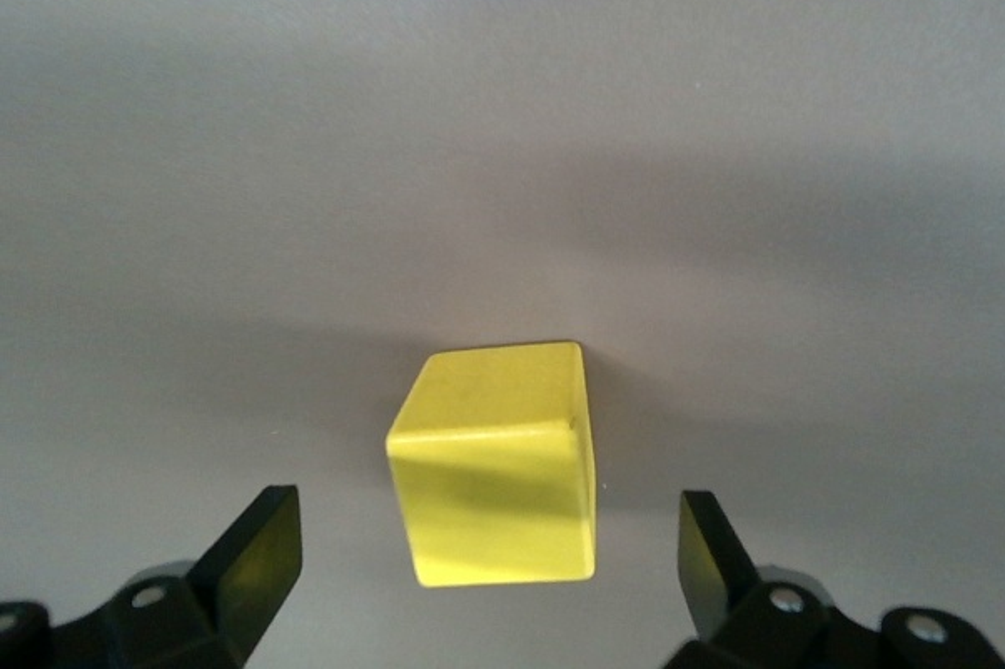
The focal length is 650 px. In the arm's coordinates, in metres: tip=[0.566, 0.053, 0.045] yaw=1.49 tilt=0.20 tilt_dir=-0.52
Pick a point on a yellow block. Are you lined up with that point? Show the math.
Yellow block: pixel (488, 442)
Spot straight below the gripper: (496, 505)
Gap right in the picture ~ -0.001 m
Gap up in the picture ~ 0.018 m
Picture right, in the arm's axes = (cos(yaw), sin(yaw)) = (cos(1.49), sin(1.49)) = (0.081, 0.997)
Picture up, in the arm's axes = (-sin(yaw), cos(yaw)) = (-0.997, 0.081)
Move = gap right * picture right + gap up * picture up = -0.001 * (0.081, 0.997) + 0.018 * (-0.997, 0.081) = (-0.018, 0.000) m
New position = tip + move = (0.566, 0.053) + (-0.018, 0.000) = (0.548, 0.053) m
Distance to move = sqrt((-0.018)**2 + 0.000**2) = 0.018 m
Lined up (within 0.02 m)? 0.018 < 0.02, so yes
